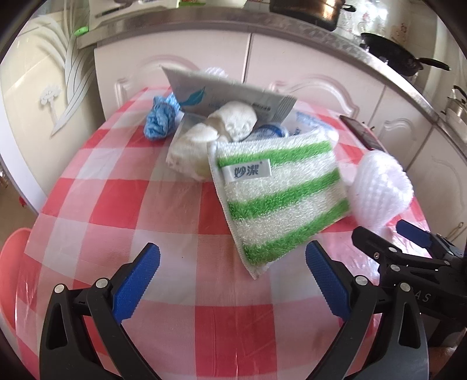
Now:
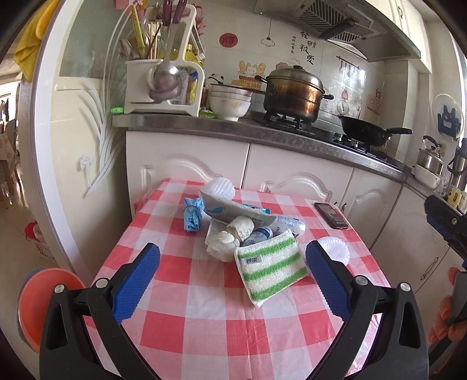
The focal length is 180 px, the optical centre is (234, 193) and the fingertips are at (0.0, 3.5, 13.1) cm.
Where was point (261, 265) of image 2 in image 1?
[270, 186]
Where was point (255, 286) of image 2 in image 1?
[253, 232]
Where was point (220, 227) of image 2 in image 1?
[196, 123]
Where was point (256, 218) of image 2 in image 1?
[260, 103]
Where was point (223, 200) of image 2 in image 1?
[200, 74]
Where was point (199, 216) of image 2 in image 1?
[169, 115]
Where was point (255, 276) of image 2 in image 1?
[254, 209]
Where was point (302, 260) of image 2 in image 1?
[342, 187]
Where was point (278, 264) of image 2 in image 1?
[303, 186]
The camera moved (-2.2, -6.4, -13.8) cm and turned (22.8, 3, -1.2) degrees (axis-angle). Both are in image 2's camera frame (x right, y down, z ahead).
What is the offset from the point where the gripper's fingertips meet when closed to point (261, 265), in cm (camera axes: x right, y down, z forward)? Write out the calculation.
Same point in image 1: (270, 186)
Lens distortion: small
Without the rotation = (270, 186) rotated by (-22.8, -3, 1.2) degrees = (262, 261)
Shift in y = 261 − 265 = -4 px, too small to triangulate
Depth by eye ≈ 25.1 cm
Right of the camera ≈ 4.1 cm
Down from the camera ≈ 10.8 cm
From the fingertips = (right, down, depth) − fingertips = (4.1, 10.8, 25.1) − (0.0, 3.5, 13.1) = (4.1, 7.3, 12.0) cm
If I closed now, would that point be between the fingertips? no
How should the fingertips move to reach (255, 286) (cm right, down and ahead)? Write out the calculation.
Same point in image 1: (253, 232)
Lens distortion: too large to triangulate
Depth by eye ≈ 22.9 cm
Right of the camera ≈ 2.9 cm
Down from the camera ≈ 13.1 cm
From the fingertips = (right, down, depth) − fingertips = (2.9, 13.1, 22.9) − (0.0, 3.5, 13.1) = (2.9, 9.6, 9.8) cm
If I closed now, would that point be between the fingertips? no
